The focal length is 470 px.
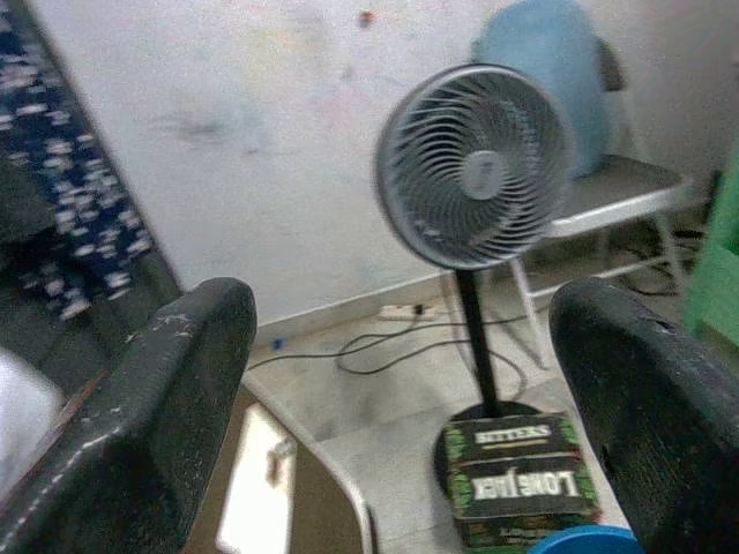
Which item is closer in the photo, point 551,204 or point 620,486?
point 620,486

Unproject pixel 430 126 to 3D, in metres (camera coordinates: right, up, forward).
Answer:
(0.069, 0.186, 0.571)

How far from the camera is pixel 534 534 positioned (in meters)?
0.781

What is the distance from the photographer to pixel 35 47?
3.000ft

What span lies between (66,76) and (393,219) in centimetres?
100.6

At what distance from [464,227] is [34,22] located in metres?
1.112

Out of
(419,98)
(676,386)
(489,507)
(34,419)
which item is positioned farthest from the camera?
(489,507)

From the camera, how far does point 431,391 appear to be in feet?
3.864

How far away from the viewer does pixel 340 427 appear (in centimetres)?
115.4

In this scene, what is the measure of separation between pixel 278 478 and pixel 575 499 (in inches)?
24.45

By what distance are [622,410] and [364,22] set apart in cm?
127.3

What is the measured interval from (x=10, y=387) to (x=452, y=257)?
477mm

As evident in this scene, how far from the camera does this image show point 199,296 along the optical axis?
0.271 feet

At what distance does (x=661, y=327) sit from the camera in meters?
0.073

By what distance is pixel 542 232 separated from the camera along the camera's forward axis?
2.071ft

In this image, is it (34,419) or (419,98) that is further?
(419,98)

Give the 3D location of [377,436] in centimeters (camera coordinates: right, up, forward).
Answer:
(0.8, -37.1, 110.2)

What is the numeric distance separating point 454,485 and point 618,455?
80.6cm

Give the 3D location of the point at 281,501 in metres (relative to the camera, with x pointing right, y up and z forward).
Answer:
(-0.059, -0.143, 0.299)

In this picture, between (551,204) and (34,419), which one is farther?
(551,204)

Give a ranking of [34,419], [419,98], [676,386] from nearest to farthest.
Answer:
[676,386] → [34,419] → [419,98]

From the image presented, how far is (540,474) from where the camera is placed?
78.5cm

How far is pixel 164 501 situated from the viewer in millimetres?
63
